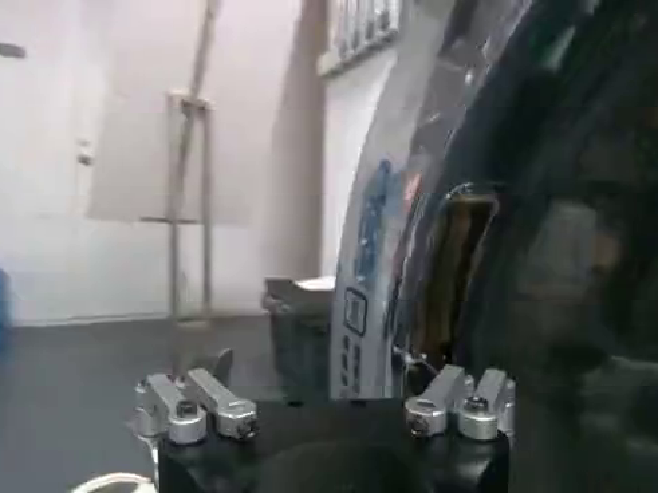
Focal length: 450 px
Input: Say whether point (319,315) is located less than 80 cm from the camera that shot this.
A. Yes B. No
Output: B.
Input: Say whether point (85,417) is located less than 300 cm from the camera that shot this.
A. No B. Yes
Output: B.
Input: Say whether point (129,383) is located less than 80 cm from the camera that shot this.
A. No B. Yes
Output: A.
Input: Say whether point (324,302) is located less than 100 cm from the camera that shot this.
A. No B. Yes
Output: A.
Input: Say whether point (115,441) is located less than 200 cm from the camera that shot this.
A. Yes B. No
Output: A.
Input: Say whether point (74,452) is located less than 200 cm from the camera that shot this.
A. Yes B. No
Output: A.
